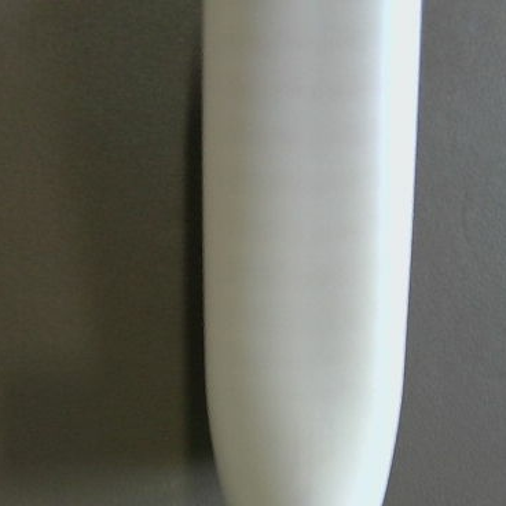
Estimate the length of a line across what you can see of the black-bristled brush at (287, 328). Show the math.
True size ≈ 4.0 cm
Edge pixels: (206, 327), (406, 331)
Size in the image = √((406 − 206)² + (331 − 327)²) = 200 px
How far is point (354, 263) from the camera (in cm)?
11.7
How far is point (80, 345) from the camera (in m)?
0.18
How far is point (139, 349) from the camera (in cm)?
18.0
